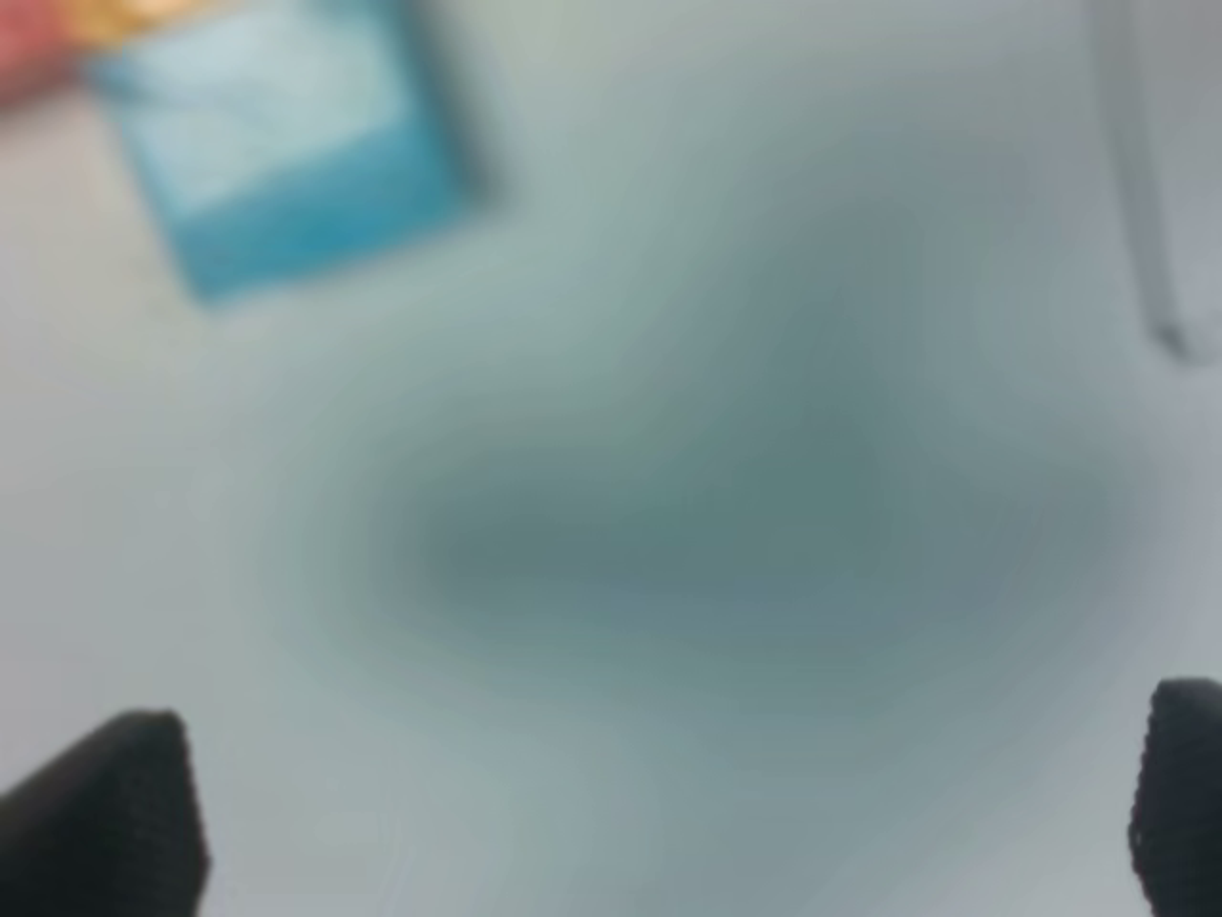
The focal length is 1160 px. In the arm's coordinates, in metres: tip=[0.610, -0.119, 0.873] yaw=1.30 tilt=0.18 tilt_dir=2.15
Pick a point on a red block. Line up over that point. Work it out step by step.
Red block: at (35, 52)
Where the gripper would land: (543, 477)
Offset right in the picture ~ -0.074 m
Offset up in the picture ~ 0.072 m
Picture right, in the arm's axes = (cos(yaw), sin(yaw)) = (cos(1.30), sin(1.30)) = (0.267, 0.964)
Picture up, in the arm's axes = (-sin(yaw), cos(yaw)) = (-0.964, 0.267)
Move = offset right * picture right + offset up * picture up = -0.074 * (0.267, 0.964) + 0.072 * (-0.964, 0.267) = (-0.089, -0.052) m
Target = tip + move = (0.610, -0.119) + (-0.089, -0.052) = (0.521, -0.171) m
Distance to move = sqrt((-0.089)**2 + (-0.052)**2) = 0.103 m
Lined up before the move (within 0.02 m)? 0.103 >= 0.02, so no
